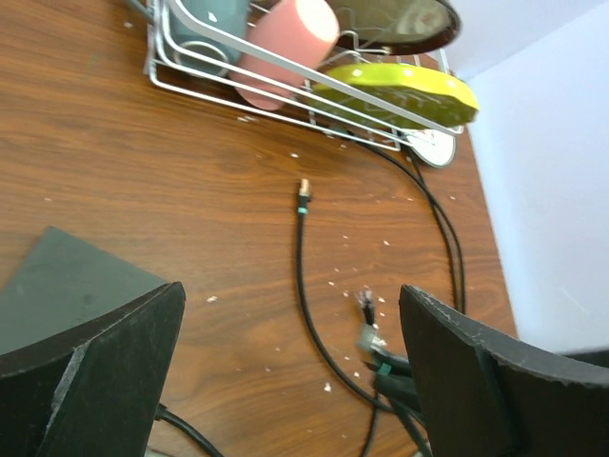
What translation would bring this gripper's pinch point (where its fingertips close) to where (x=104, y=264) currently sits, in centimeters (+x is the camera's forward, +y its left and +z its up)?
(11.6, 14.0, 0.1)

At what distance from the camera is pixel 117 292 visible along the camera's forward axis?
26.6 cm

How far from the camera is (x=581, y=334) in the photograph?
2.293 ft

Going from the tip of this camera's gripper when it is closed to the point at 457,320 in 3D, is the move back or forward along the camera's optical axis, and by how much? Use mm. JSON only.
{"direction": "back", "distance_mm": 45}

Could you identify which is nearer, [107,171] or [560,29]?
[107,171]

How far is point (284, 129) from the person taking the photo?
45.0cm

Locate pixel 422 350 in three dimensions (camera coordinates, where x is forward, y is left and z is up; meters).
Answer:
(0.120, -0.036, -0.039)

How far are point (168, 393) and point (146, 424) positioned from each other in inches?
7.99

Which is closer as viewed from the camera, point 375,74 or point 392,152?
point 375,74

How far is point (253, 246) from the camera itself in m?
0.381

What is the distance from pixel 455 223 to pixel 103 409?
0.668m

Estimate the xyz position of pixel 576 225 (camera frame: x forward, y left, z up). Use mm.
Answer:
(714, -517, 12)

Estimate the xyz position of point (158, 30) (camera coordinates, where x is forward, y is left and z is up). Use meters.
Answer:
(0.302, 0.125, 0.165)

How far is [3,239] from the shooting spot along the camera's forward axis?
0.251m

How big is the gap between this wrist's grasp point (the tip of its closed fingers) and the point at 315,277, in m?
0.278

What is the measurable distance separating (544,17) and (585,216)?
396mm

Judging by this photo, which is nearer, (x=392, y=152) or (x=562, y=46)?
(x=392, y=152)

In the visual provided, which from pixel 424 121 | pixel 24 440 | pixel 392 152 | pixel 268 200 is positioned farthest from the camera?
pixel 392 152

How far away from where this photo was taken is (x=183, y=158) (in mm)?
354

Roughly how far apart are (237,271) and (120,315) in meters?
0.257

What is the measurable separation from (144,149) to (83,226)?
0.286 ft

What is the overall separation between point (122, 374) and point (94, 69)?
0.317 m

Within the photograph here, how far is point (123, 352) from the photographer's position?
99mm

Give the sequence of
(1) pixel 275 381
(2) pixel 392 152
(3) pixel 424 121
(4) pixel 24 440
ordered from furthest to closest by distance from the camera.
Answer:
(2) pixel 392 152, (3) pixel 424 121, (1) pixel 275 381, (4) pixel 24 440

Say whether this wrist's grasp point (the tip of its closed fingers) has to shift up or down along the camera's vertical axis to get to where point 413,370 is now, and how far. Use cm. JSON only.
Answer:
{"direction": "down", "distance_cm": 2.4}

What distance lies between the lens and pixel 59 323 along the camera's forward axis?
0.785ft

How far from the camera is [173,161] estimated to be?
0.347 meters
